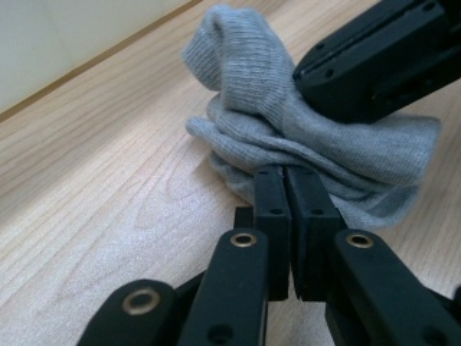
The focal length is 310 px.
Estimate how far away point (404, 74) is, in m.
0.08
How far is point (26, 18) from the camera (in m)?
0.12
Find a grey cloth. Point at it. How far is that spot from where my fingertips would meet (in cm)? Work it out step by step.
Where the fingertips would meet: at (278, 194), depth ≈ 11.4 cm
Grey cloth: at (261, 129), depth ≈ 9.2 cm
Forward = object depth - fingertip depth = 9.2 - 11.4 = -2.2 cm
Right of the fingertips ≈ -0.7 cm
Down from the fingertips ≈ -2.0 cm
Distance = sqrt(forward^2 + right^2 + down^2) = sqrt((-2.2)^2 + (-0.7)^2 + (-2.0)^2) = 3.1 cm
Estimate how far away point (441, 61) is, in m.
0.07
